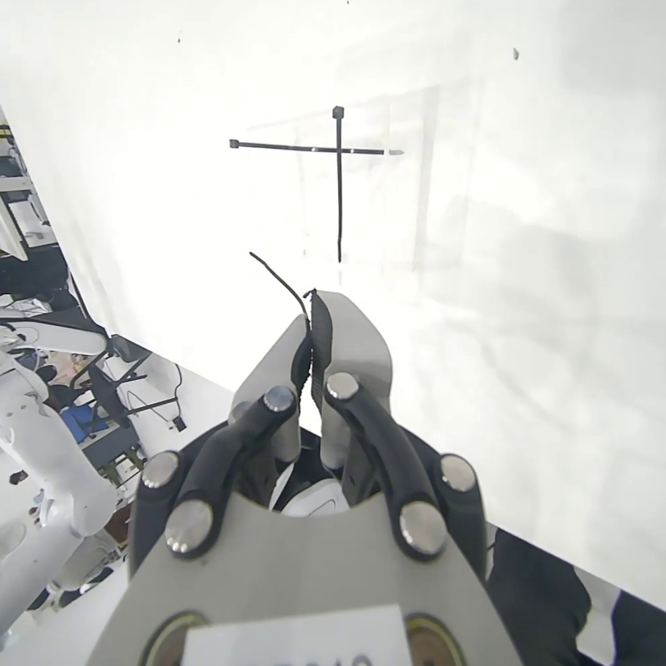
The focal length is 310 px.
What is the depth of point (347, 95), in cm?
17.5
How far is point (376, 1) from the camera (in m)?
0.150
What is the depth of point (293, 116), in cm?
20.1
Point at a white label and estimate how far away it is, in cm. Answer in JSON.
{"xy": [357, 649], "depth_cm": 4.5}
